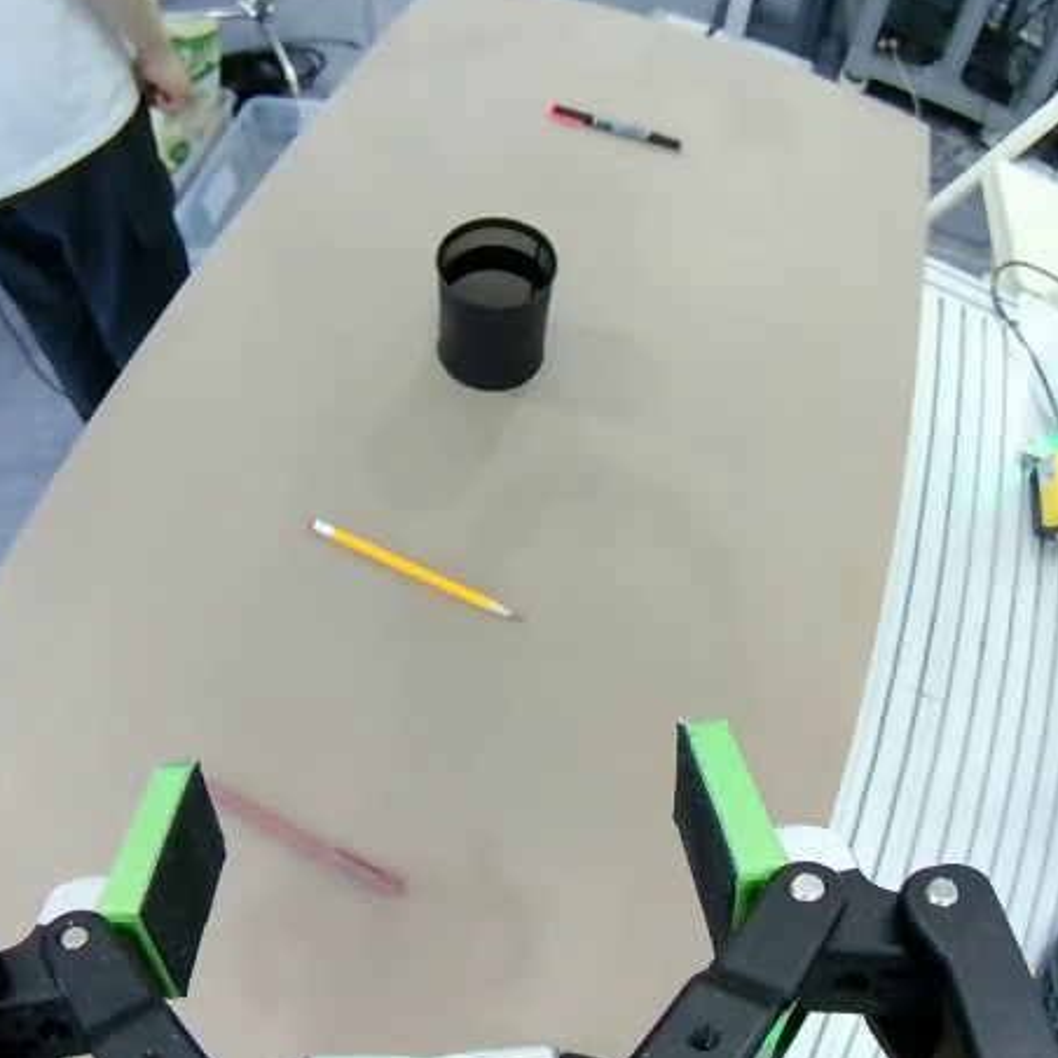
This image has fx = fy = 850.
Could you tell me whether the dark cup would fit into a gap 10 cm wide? yes
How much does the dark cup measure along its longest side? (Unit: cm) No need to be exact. about 12 cm
